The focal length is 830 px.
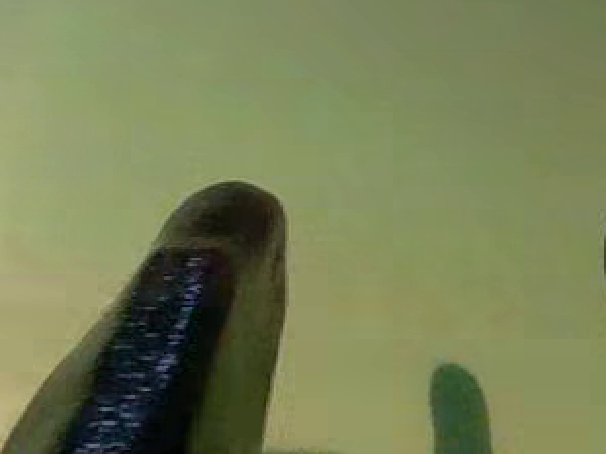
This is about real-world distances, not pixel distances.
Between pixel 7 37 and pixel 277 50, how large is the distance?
71mm

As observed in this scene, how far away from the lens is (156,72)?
8.60 inches

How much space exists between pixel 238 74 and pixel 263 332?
0.485 feet

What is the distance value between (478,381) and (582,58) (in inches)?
5.86

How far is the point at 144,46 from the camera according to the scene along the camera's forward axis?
0.222 metres

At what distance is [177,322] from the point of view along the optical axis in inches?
2.77

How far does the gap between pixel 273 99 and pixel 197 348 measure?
0.539 ft

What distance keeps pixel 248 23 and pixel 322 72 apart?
2.6 cm

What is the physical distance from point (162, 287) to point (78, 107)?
0.462ft

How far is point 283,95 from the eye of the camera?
0.750ft

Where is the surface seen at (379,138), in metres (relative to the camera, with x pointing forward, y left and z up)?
(0.231, -0.022, 0.025)

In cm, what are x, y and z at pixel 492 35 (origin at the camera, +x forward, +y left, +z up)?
(27.7, -6.5, 6.6)

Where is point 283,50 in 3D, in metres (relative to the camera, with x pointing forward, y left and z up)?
(0.239, 0.005, 0.051)

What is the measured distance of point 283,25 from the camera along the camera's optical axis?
0.804ft

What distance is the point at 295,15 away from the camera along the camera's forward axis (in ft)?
0.817

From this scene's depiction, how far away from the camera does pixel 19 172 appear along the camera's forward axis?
18.9 cm

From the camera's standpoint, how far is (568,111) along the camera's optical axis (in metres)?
0.268

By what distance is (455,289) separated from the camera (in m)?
0.207
